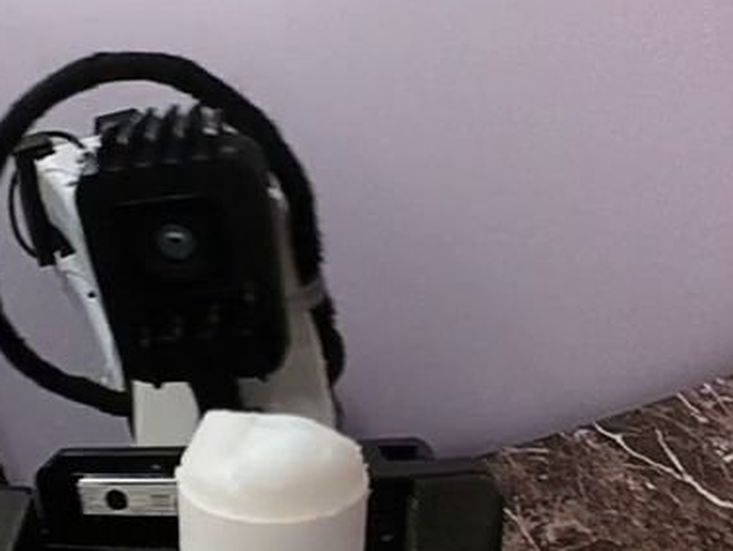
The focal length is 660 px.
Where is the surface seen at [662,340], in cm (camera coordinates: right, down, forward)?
(35.9, 7.2, 75.0)

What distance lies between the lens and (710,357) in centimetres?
78.1

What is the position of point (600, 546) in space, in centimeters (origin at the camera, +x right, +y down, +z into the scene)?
(20.3, 22.1, 50.7)

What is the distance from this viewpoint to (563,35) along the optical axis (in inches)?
24.53

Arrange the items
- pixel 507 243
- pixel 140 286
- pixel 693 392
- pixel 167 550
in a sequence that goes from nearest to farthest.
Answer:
pixel 140 286
pixel 167 550
pixel 507 243
pixel 693 392

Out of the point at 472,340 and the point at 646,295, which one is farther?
the point at 646,295

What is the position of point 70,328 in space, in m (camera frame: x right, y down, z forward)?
(-0.278, 0.048, 0.581)

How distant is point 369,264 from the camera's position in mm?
634

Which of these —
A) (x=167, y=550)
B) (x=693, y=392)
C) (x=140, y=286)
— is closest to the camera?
(x=140, y=286)

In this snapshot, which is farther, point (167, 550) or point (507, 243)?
point (507, 243)

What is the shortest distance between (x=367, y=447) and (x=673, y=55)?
0.670 m

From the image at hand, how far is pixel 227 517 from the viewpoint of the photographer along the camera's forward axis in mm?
61

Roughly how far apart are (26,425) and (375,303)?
37.3 centimetres

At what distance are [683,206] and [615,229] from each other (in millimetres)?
101

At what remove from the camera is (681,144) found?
0.690m

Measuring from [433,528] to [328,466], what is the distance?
65mm

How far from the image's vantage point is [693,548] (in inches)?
18.88

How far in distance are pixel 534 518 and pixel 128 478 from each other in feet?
1.596

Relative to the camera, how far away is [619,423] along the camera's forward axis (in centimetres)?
67.8

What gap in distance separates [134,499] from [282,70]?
48.0 cm

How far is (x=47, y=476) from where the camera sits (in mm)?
147

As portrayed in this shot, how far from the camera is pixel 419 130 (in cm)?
61.3

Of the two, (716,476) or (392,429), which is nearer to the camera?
(716,476)
